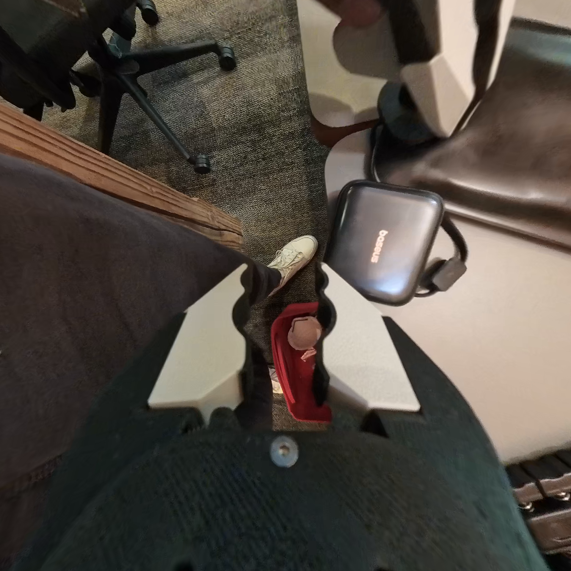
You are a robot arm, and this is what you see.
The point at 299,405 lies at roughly 718 millimeters from the camera.
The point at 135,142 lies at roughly 1013 millimeters from the camera.
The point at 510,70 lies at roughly 136 millimeters from the camera.
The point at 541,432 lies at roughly 160 millimeters from the camera.
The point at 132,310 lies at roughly 158 millimeters from the camera.
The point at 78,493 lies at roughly 47 millimeters from the camera.
